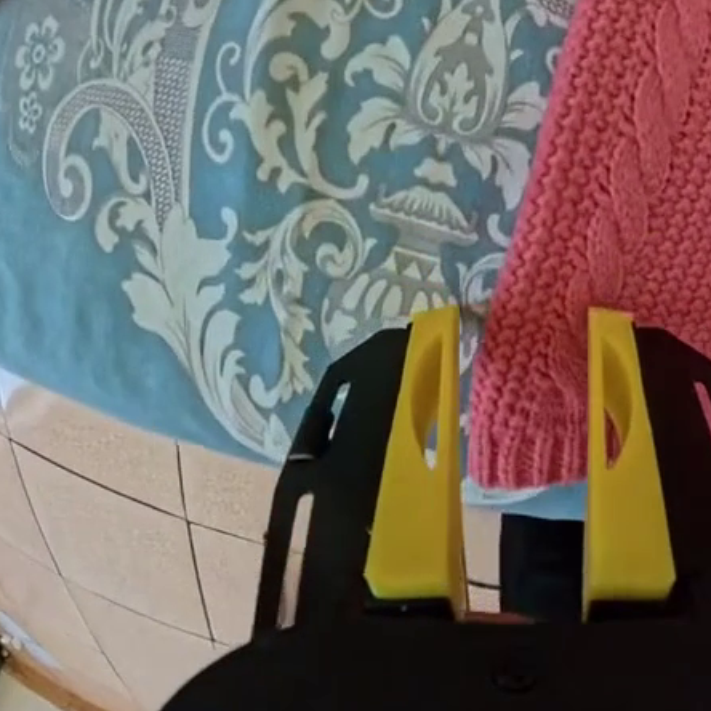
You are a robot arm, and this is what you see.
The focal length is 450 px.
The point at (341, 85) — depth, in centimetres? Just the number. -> 16.8
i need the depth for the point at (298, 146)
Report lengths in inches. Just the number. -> 7.1
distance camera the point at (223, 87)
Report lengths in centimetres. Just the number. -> 17.5
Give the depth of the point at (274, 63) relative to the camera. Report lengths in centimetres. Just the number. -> 16.6
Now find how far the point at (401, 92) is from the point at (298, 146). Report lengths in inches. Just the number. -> 1.9
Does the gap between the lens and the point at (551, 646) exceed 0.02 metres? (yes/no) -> yes
